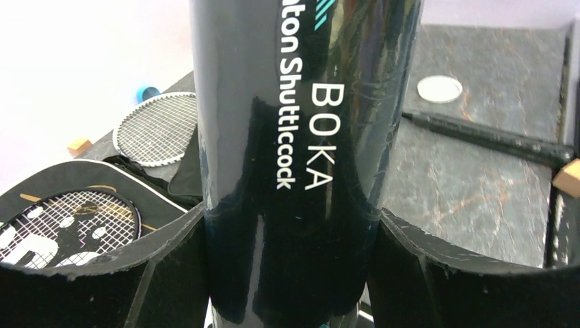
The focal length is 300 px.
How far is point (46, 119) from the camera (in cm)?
52.3
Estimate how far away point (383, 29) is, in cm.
6.8
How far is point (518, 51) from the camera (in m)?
0.521
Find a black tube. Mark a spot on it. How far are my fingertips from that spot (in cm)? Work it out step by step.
Where the fingertips would meet: at (290, 202), depth: about 14.9 cm
Black tube: at (303, 61), depth: about 6.7 cm
Ahead = object depth - fingertip depth = 6.7 - 14.9 = -8.2 cm
Right of the fingertips: about 0.4 cm
Down from the fingertips: about -4.2 cm
Straight-line distance = sqrt(ahead^2 + right^2 + down^2) = sqrt((-8.2)^2 + 0.4^2 + (-4.2)^2) = 9.2 cm
